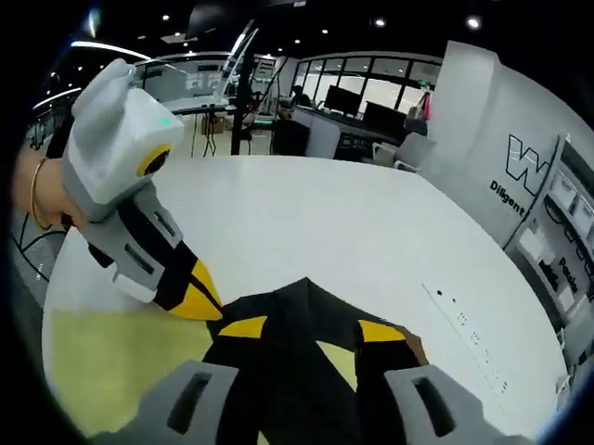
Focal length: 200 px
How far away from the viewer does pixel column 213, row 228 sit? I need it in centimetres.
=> Maybe 24.2 centimeters.
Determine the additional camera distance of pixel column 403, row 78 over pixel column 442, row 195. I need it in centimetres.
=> Depth difference is 171.5 centimeters.
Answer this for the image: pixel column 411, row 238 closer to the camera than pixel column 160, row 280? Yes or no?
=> no
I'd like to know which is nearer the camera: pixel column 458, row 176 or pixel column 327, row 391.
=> Pixel column 327, row 391.
